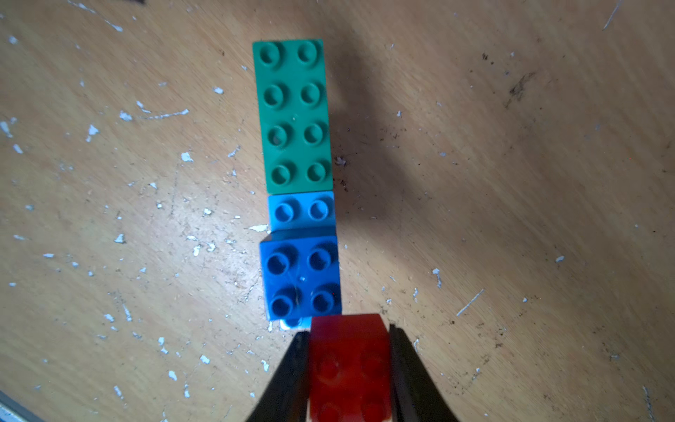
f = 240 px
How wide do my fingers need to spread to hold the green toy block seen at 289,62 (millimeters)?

31 mm

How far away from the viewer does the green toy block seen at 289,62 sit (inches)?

4.2 in

